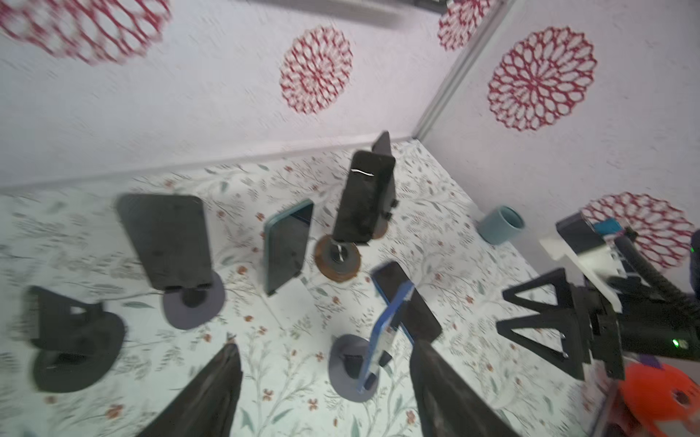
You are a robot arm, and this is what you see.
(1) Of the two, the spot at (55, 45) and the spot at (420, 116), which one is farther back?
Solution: the spot at (420, 116)
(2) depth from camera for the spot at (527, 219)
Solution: 26.4 in
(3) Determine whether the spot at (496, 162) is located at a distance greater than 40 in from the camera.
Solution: nope
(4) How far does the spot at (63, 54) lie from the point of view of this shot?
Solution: 12.4 in
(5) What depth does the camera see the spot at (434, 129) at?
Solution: 32.8 in
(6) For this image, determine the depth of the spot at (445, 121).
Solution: 31.4 in
